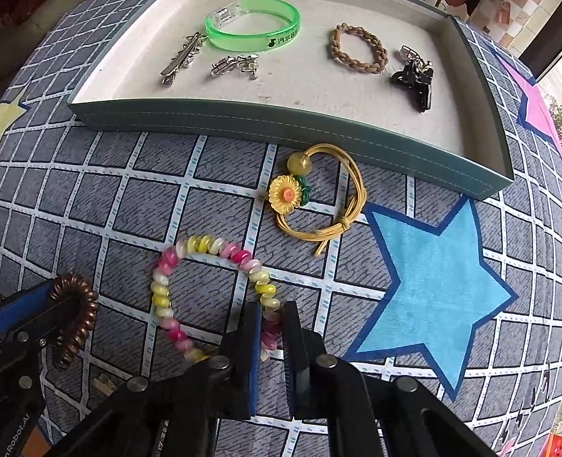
the spot at pixel 219,444 range from camera:
10.8 cm.
viewer distance to the blue star near 431,290:
13.5 cm.
the spot at pixel 175,436 vs the spot at pixel 456,304 farther:
The spot at pixel 456,304.
sensor-to-sunflower near 289,195 distance:
14.0 cm.
measured depth of the grey-green tray near 277,123:
13.5 cm.
point-to-point distance the grey-green tray near 277,123–the spot at pixel 253,370:
11.8 cm.
depth of the spot at pixel 432,66:
17.9 cm.
